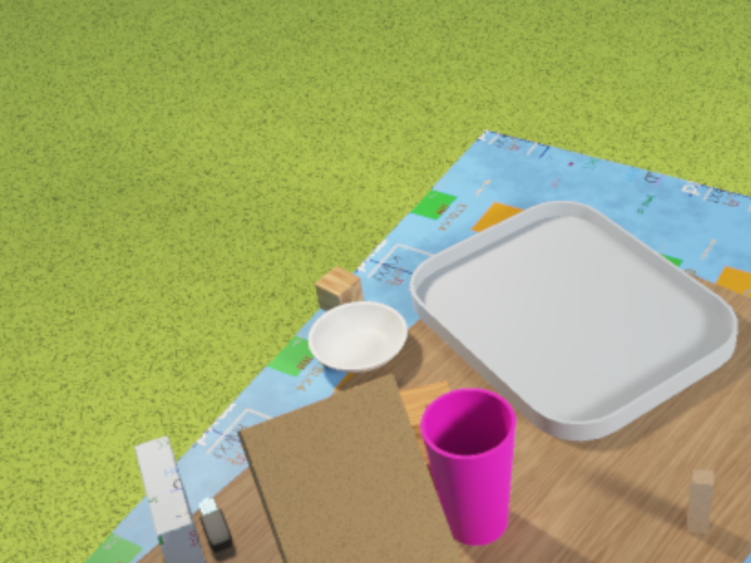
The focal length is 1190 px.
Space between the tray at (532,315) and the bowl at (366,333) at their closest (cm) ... 2.4 cm
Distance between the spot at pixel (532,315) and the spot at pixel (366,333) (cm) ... 15.8 cm
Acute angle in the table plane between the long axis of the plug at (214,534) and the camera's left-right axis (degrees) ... 68°
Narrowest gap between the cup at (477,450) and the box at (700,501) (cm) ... 13.4 cm
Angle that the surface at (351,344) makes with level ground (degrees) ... 1°
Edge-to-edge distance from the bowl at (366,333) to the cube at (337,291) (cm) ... 0.6 cm
